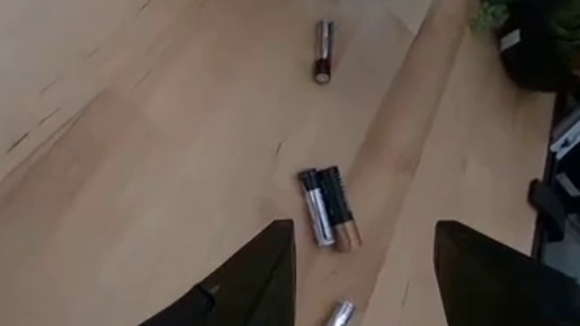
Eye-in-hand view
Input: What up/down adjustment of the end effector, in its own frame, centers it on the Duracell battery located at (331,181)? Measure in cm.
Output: Down 6 centimetres.
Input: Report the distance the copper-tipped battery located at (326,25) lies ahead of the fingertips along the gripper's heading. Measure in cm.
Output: 24 centimetres.
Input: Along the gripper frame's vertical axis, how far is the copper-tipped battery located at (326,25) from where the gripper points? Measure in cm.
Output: Up 2 centimetres.
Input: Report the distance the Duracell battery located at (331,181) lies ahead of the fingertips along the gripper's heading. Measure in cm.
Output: 17 centimetres.
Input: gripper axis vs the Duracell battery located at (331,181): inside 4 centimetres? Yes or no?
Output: No.
